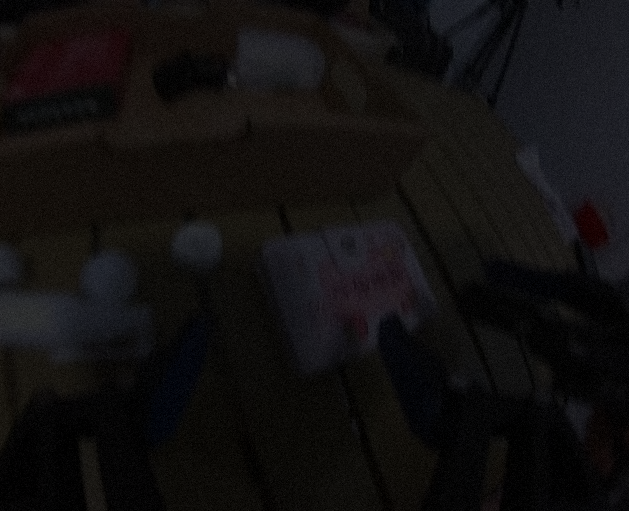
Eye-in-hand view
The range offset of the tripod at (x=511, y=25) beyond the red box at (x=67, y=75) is 54.4 centimeters.
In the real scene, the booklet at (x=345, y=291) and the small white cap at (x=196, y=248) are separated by 8.3 centimeters, point to point.
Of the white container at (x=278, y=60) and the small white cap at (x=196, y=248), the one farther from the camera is the white container.
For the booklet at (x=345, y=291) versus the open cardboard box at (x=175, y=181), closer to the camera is the open cardboard box.
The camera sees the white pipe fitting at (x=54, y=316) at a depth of 9.6 centimeters.
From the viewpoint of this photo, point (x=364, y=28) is 51.3 centimeters away.
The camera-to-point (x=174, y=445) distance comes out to 11.2 centimeters.
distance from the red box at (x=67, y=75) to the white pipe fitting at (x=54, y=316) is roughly 18.0 centimeters
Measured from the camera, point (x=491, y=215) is 30.4 centimeters away.
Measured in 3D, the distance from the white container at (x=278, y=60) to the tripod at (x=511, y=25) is 106.5 centimeters.
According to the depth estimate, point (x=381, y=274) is 18.1 centimeters from the camera.
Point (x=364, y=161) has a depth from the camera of 18.6 centimeters.
